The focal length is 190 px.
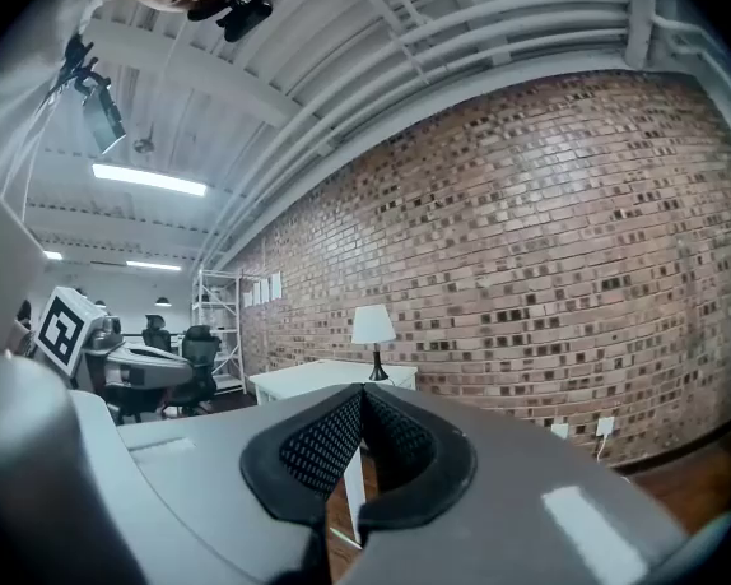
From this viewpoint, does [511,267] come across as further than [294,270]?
No

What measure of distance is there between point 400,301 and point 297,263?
1.142 m

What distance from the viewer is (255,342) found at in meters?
2.318

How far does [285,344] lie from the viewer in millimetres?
1839

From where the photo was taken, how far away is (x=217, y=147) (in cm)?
149.8

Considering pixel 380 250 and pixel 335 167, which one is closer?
pixel 380 250

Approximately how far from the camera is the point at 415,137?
3.616ft

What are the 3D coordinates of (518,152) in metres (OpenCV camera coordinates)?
(0.827, -0.748, 0.725)

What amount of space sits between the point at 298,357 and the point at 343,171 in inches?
68.54

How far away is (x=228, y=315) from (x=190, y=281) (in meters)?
2.904

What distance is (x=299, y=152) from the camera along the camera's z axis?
5.166 ft

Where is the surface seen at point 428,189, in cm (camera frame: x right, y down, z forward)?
(38.0, -62.0, 104.2)

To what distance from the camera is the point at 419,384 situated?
1011 millimetres

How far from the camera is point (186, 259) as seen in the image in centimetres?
417.2

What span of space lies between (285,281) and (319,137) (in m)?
1.446

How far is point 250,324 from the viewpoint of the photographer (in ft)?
8.032

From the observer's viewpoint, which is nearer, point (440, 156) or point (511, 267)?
point (511, 267)

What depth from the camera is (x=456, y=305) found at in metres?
0.927

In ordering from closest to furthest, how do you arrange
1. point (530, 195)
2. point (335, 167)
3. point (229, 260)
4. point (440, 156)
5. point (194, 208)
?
point (530, 195) < point (440, 156) < point (335, 167) < point (194, 208) < point (229, 260)

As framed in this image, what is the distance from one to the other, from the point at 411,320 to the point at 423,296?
0.152 metres

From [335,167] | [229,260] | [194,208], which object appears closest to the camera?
[335,167]

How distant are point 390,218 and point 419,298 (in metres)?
0.553

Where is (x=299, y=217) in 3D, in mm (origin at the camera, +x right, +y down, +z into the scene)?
(-672, -772, 1831)
